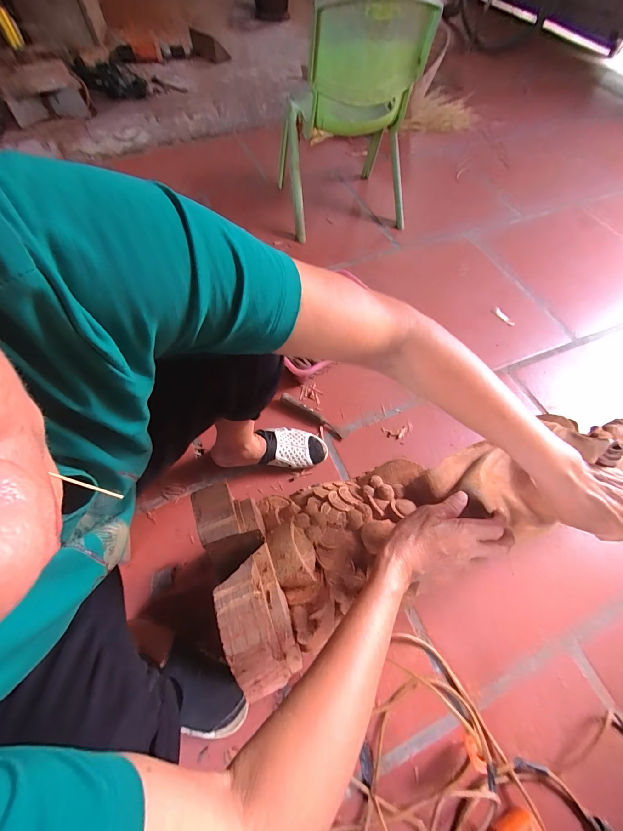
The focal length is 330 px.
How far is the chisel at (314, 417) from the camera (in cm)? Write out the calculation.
Edges: (281, 396), (342, 436)
Real span ≈ 17.0 cm
Span in the image = √((342 - 281)² + (436 - 396)²) = 73 px
Distance from the camera = focal length · real span / span in the image = 330 · 17.0 / 73 = 76.8 cm
